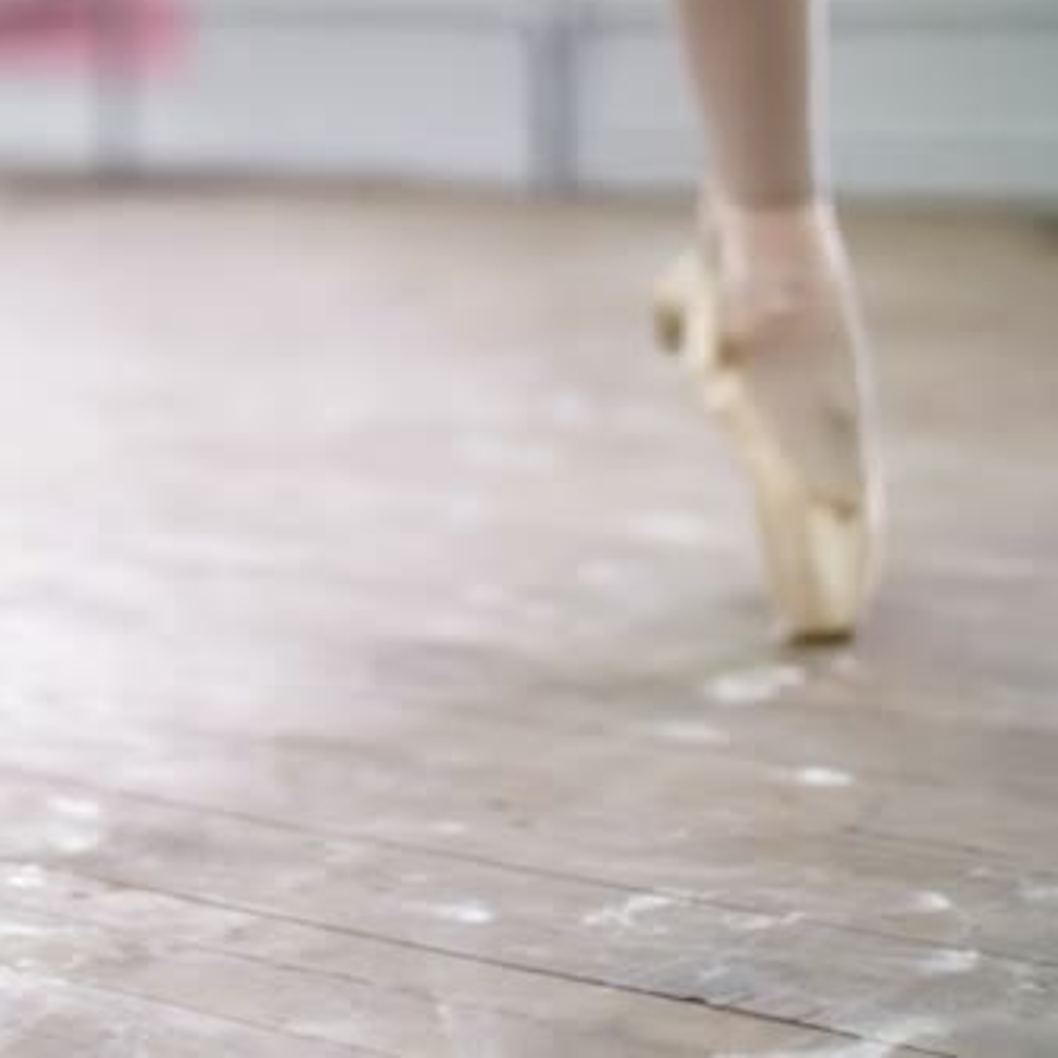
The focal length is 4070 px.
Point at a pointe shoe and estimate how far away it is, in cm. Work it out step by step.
Pixel: (787, 415)
Edge pixels: (740, 238), (851, 636)
Span in the image = √((851 - 740)² + (636 - 238)²) = 413 px
Real span ≈ 21.0 cm
Depth = focal length × real span / span in the image = 4070 × 21.0 / 413 = 206.9 cm
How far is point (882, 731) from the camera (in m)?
1.93
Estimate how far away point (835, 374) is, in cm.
206.3
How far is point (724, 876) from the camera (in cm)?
172.8
